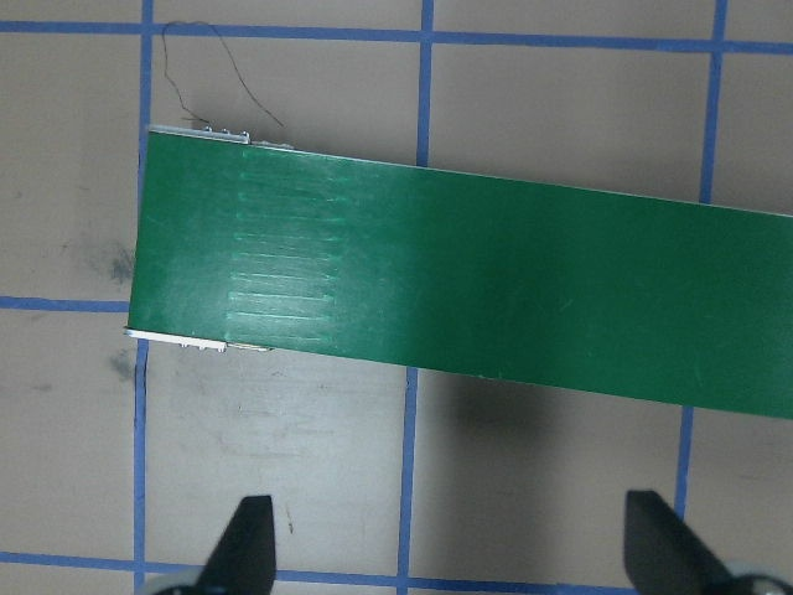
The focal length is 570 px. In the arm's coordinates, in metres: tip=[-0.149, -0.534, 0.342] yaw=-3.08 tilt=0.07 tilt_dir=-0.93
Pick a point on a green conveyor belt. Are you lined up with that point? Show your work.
Green conveyor belt: at (493, 278)
Going straight down, the gripper lands at: (429, 357)
Gap right in the image ≈ 0.048 m
Gap up in the image ≈ 0.060 m
Image right, in the arm's axes = (cos(yaw), sin(yaw)) = (cos(-3.08), sin(-3.08)) = (-0.998, -0.062)
Image up, in the arm's axes = (-sin(yaw), cos(yaw)) = (0.062, -0.998)
Move = gap right × image right + gap up × image up = 0.048 × (-0.998, -0.062) + 0.060 × (0.062, -0.998) = (-0.044, -0.063) m
New position = tip + move = (-0.149, -0.534) + (-0.044, -0.063) = (-0.193, -0.597) m
Length of the move = √((-0.044)² + (-0.063)²) = 0.077 m
Lined up (within 0.02 m)? 0.077 ≥ 0.02, so no
